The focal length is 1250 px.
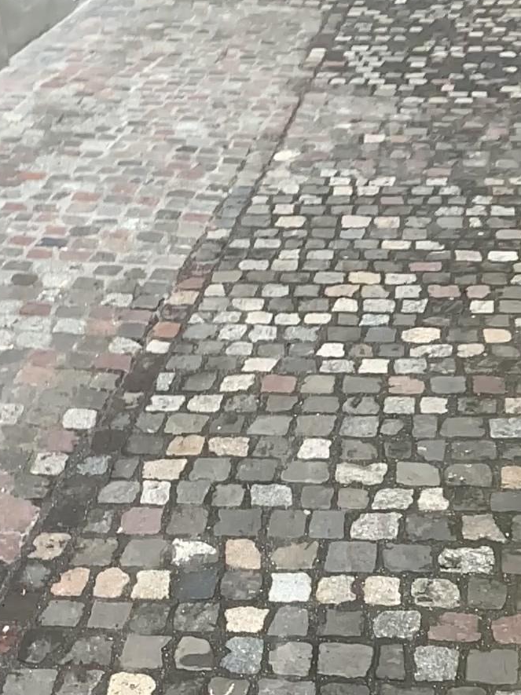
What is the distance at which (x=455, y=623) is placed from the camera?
2.38 metres

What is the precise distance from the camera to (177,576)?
2578 mm

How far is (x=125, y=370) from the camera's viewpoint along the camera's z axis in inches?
132

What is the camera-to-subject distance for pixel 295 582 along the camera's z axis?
254cm

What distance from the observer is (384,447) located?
2.97m

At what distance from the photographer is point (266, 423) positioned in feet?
10.2

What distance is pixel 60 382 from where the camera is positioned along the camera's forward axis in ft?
10.8

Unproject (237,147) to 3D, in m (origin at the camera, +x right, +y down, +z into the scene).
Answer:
(-0.09, -0.77, 4.79)

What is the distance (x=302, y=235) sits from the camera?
4123 mm

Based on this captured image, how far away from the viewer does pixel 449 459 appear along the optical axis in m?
2.90
